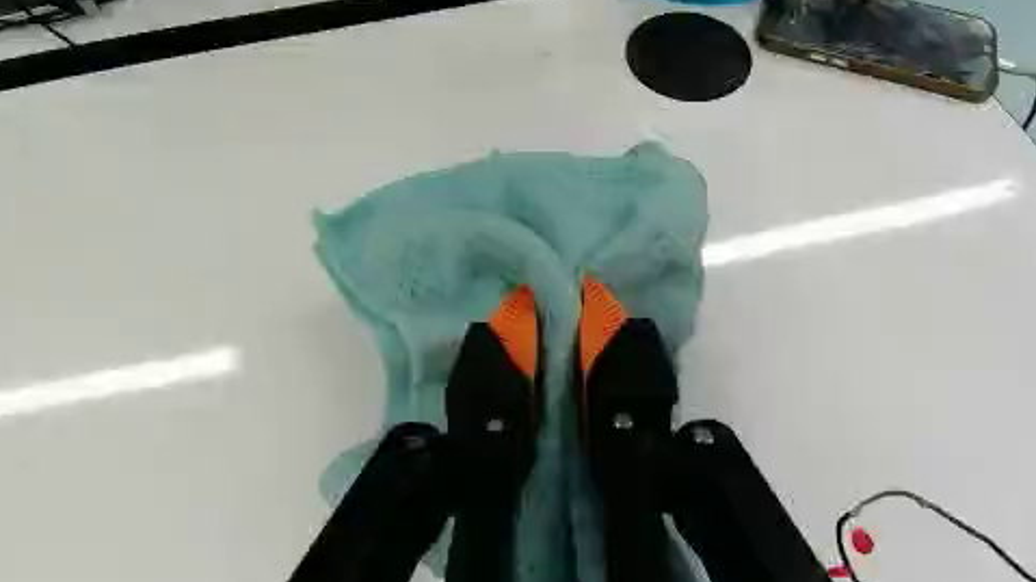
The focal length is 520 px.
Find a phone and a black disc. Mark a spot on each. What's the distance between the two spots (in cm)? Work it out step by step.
Phone: at (853, 29), depth: about 37.3 cm
Black disc: at (691, 57), depth: about 37.4 cm
Offset across the image: about 12.0 cm
Depth offset = 37.4 - 37.3 = 0.1 cm
Distance = sqrt(offset across the image^2 + depth offset^2) = sqrt(12.0^2 + 0.1^2) = 12.0 cm
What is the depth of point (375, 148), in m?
0.338
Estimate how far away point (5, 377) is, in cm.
25.8
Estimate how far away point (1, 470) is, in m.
0.236
